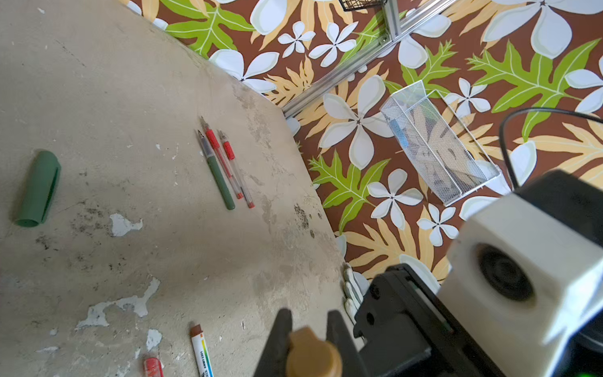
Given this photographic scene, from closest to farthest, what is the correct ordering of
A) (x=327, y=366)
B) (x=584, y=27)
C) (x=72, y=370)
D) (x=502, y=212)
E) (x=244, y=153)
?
(x=327, y=366) → (x=502, y=212) → (x=72, y=370) → (x=244, y=153) → (x=584, y=27)

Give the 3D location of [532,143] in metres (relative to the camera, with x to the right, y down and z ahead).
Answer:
(0.532, -0.098, 0.603)

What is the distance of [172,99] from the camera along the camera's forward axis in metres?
0.393

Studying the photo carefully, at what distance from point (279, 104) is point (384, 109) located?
0.356 meters

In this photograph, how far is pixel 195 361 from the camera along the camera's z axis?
0.855 feet

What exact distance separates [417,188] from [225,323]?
579 mm

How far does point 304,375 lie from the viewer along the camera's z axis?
64 millimetres

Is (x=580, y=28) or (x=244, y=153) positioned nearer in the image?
(x=244, y=153)

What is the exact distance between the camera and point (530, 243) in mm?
79

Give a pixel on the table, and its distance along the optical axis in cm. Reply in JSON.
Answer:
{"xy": [111, 82], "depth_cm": 31.3}

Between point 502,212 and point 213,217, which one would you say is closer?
point 502,212

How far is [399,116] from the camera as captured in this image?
64.0 centimetres

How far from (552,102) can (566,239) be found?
0.742 m

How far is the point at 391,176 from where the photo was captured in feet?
2.442

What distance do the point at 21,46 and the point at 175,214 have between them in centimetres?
19.7

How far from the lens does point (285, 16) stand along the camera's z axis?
0.570m

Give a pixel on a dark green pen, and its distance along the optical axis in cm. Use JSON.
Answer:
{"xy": [221, 182], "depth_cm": 39.7}

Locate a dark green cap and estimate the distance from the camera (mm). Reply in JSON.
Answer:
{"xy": [37, 188], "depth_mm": 203}

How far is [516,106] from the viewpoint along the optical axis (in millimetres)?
620

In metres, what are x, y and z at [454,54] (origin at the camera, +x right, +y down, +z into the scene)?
(0.407, -0.336, 0.691)
